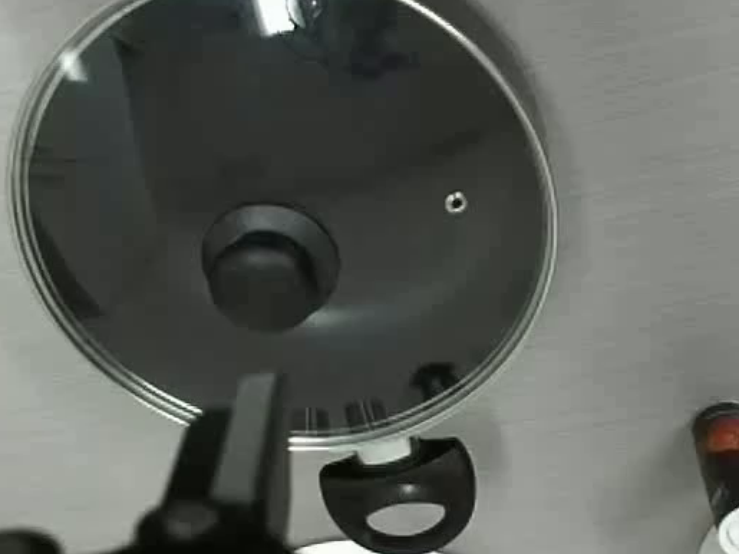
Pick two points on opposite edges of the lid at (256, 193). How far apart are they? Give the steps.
True size ≈ 24.4 cm
Opposite edges: (17, 141), (551, 259)
Size in pixels = √((551 − 17)² + (259 − 141)²) = 547 px
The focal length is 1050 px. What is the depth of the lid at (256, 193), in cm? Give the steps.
Distance = focal length × true size ÷ size in pixels = 1050 × 24.4 ÷ 547 = 46.8 cm
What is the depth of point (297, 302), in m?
0.440
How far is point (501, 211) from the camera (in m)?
0.473
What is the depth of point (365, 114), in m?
0.444
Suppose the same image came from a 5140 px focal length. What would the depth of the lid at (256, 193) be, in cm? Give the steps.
Distance = focal length × true size ÷ size in pixels = 5140 × 24.4 ÷ 547 = 229.3 cm
